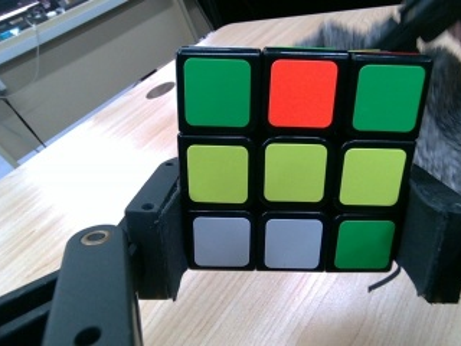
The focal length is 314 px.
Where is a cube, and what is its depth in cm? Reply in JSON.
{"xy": [302, 158], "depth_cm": 8.2}
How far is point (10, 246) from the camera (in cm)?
29.0
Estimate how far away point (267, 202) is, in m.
0.09
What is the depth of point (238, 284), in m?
0.18
